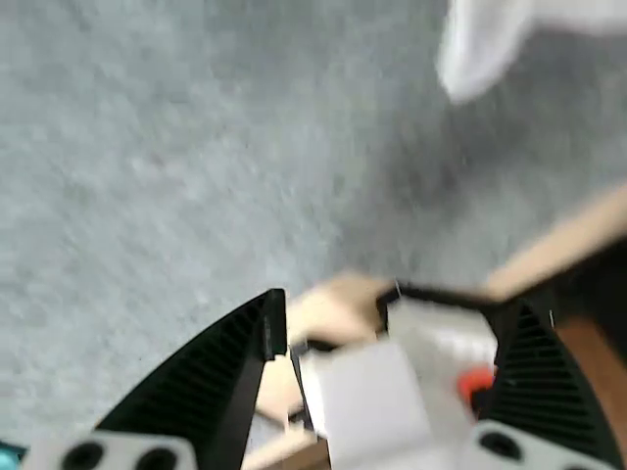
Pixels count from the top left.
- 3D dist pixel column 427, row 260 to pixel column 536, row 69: 9 centimetres
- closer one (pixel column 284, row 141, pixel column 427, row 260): pixel column 284, row 141
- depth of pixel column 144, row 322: 21 centimetres
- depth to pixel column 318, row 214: 18 centimetres
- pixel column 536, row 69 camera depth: 15 centimetres
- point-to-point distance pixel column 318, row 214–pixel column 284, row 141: 4 centimetres
